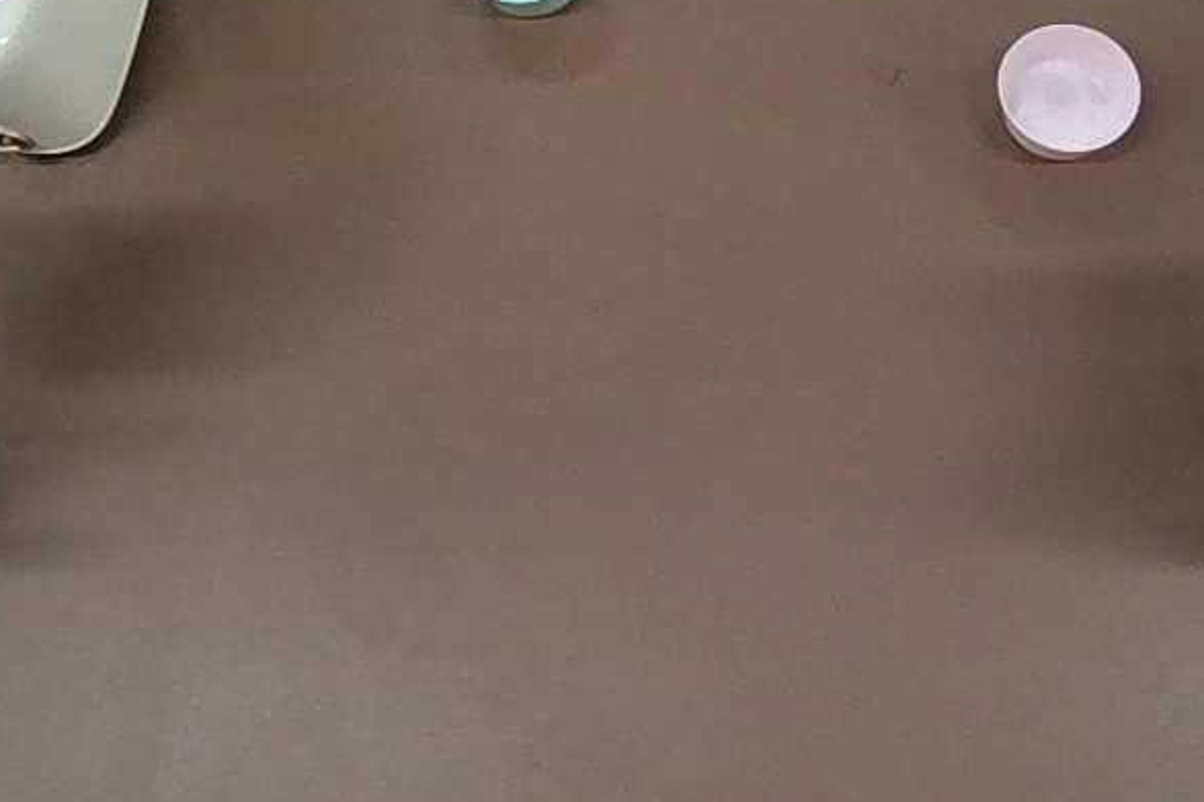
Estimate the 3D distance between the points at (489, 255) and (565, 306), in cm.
7.9
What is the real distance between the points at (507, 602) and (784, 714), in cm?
22.9
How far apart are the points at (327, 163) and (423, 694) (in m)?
0.458
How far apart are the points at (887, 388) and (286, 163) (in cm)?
55.9
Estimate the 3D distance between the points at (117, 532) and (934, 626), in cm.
64.6
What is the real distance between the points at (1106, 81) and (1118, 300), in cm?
19.7
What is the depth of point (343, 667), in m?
1.034
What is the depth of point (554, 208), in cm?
116.3
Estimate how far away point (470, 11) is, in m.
1.232
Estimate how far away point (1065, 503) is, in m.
1.062
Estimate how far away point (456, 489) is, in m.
1.082
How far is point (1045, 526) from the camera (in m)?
1.057
